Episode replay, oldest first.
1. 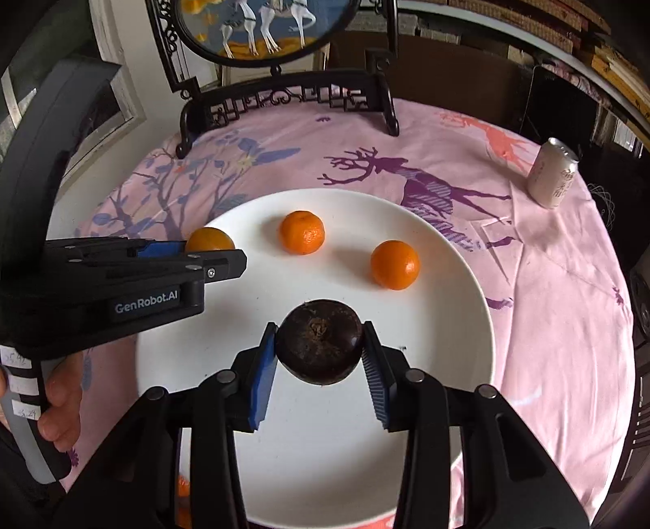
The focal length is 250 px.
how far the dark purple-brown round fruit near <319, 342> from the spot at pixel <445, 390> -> 0.057 meters
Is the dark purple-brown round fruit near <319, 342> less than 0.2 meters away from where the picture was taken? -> yes
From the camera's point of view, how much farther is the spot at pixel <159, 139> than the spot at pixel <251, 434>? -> 0.846 meters
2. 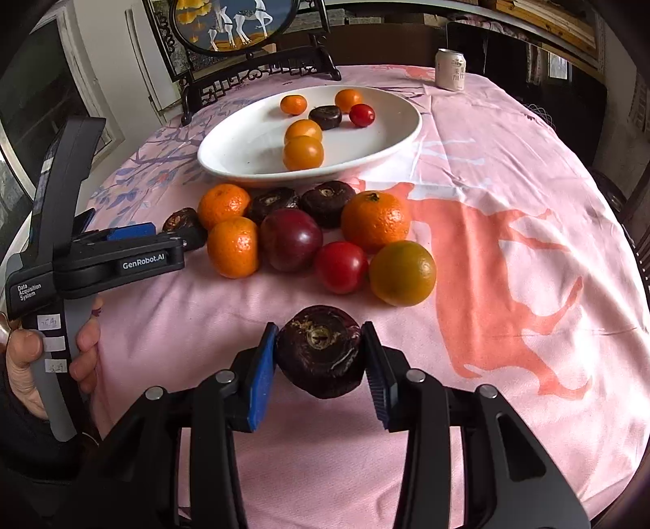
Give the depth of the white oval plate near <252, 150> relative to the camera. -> 0.268 meters
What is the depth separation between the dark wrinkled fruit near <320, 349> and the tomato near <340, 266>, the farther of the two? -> 0.030 meters
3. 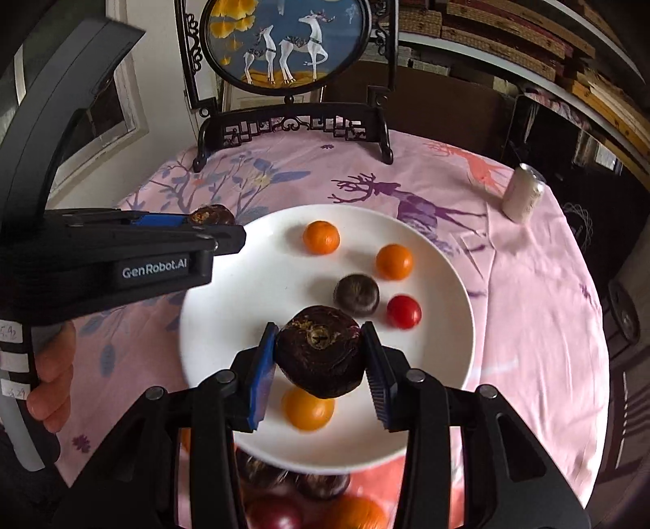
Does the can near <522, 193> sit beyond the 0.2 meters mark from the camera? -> yes
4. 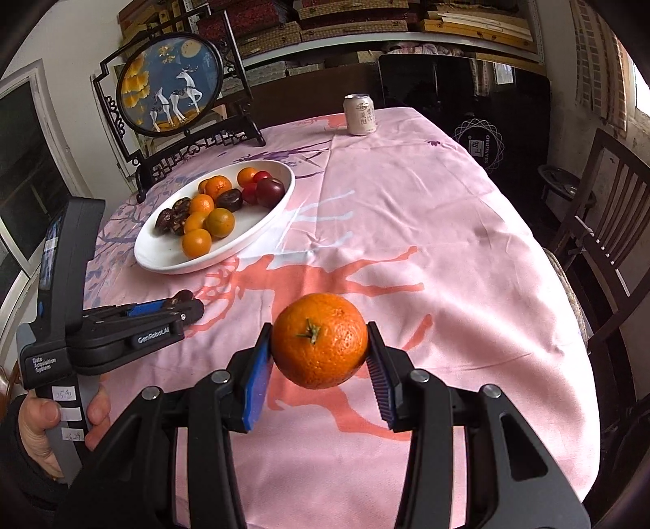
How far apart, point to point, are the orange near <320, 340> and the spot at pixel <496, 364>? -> 0.130 meters
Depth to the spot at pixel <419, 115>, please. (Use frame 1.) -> 0.386 meters
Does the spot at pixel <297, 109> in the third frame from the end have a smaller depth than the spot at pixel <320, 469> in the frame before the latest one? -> no
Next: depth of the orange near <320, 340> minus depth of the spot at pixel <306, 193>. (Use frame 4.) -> -0.240 meters
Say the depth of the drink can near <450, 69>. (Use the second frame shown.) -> 0.324 meters
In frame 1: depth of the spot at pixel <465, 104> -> 0.710 meters
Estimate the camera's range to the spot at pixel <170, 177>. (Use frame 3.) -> 0.422 meters
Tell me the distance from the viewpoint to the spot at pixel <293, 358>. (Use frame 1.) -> 0.102 meters
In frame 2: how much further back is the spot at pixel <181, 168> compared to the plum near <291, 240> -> 0.150 meters
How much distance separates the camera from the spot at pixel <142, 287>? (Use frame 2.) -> 0.179 meters
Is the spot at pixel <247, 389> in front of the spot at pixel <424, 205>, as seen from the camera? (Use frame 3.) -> yes
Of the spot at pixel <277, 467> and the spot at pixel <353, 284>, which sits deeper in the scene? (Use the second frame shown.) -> the spot at pixel <353, 284>
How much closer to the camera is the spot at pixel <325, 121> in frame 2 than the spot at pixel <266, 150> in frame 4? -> 0.273 meters
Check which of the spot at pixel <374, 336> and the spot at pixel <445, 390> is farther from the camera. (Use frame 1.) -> the spot at pixel <374, 336>
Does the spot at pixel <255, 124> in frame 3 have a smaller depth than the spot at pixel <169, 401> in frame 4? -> no
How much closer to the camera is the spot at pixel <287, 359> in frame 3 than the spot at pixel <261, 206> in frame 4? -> 0.224 meters
